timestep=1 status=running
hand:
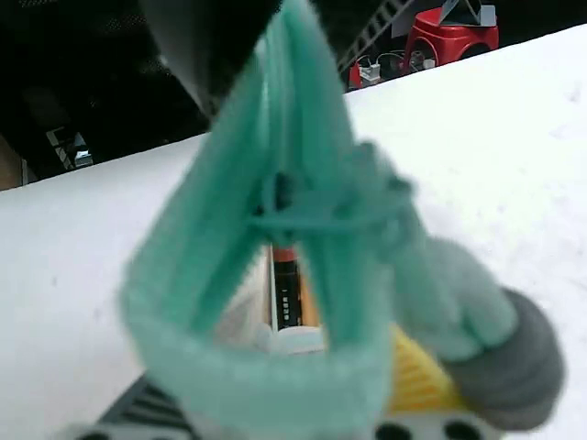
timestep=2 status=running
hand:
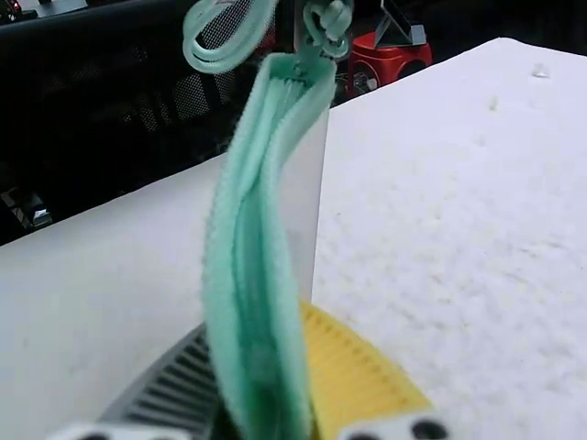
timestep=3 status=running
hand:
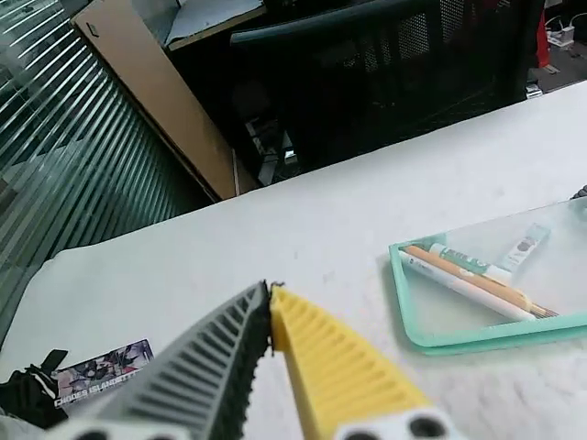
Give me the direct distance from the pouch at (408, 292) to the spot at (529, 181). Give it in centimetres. 20.2
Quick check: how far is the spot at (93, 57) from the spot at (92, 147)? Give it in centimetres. 23.2
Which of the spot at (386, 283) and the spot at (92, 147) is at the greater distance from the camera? spot at (92, 147)
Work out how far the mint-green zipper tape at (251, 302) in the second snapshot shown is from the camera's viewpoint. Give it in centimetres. 12.5
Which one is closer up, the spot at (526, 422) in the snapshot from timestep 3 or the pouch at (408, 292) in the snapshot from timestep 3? spot at (526, 422) in the snapshot from timestep 3
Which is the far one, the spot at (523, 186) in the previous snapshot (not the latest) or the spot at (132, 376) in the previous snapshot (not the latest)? spot at (523, 186) in the previous snapshot (not the latest)
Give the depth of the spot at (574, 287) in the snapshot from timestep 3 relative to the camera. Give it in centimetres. 37.1
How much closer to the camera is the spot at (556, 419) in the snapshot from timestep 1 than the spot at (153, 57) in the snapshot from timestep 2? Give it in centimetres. 29.6
